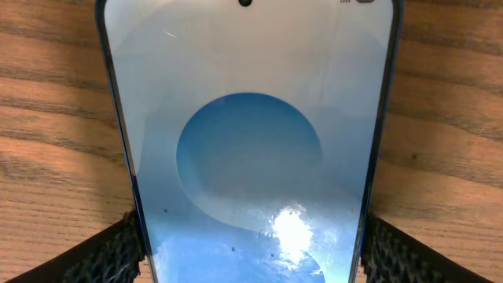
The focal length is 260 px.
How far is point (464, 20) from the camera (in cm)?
6.9
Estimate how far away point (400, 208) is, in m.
0.091
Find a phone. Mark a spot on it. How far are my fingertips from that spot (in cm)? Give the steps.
Where the fingertips would meet: at (250, 232), depth ≈ 9.5 cm
Phone: at (250, 79), depth ≈ 6.6 cm
Ahead = object depth - fingertip depth = 6.6 - 9.5 = -2.9 cm
Right of the fingertips ≈ 0.0 cm
Down from the fingertips ≈ -5.0 cm
Distance = √(ahead² + right² + down²) = √((-2.9)² + 0.0² + (-5.0)²) = 5.8 cm
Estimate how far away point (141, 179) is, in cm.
7.8
